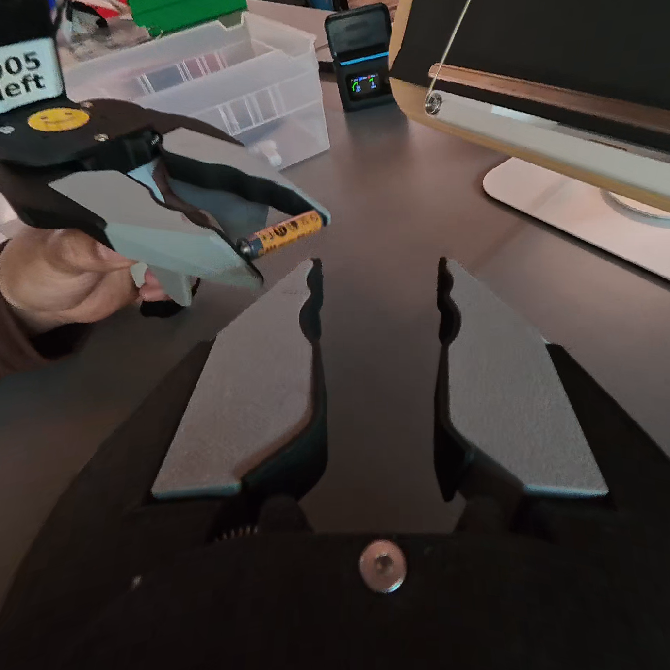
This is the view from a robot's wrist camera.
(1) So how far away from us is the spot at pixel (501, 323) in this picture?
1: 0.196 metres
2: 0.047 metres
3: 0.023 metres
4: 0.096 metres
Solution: 4
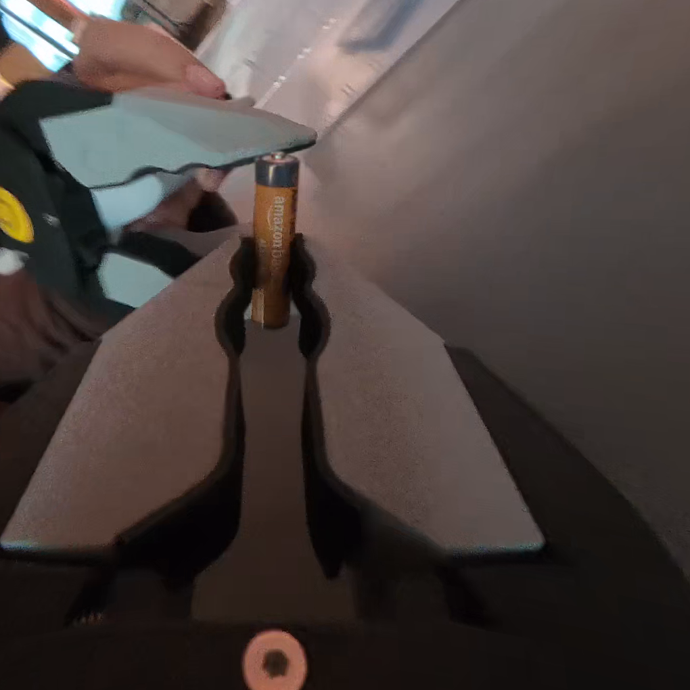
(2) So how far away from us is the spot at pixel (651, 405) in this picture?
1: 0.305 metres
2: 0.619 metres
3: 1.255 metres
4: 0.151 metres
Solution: 4
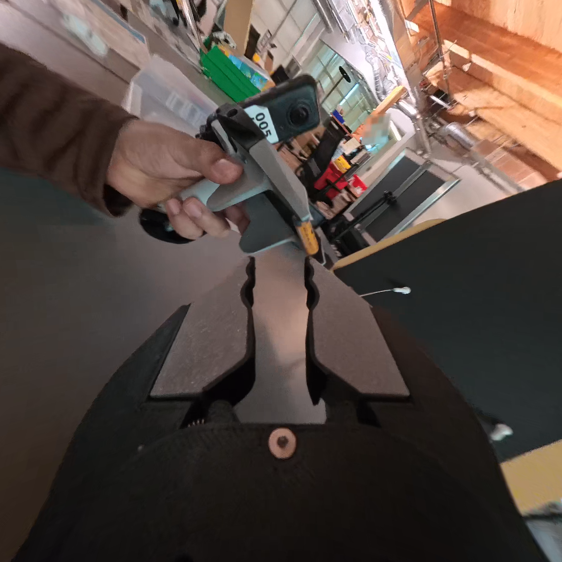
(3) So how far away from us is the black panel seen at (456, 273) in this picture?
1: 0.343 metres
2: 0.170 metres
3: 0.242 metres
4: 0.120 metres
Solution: 1
